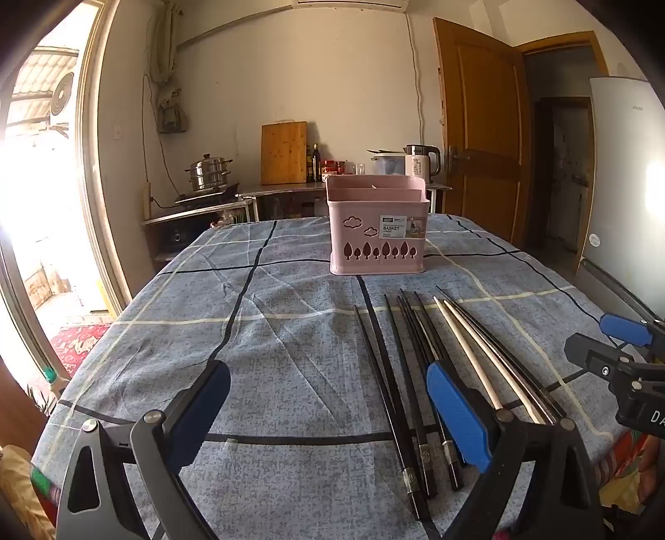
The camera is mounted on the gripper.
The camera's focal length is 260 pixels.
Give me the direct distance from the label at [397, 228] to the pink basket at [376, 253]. approx. 1.9 in
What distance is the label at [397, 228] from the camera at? approx. 13.7 in
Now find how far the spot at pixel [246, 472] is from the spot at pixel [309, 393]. approx. 3.2 in
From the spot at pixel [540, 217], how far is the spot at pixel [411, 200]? approx. 126.8 in
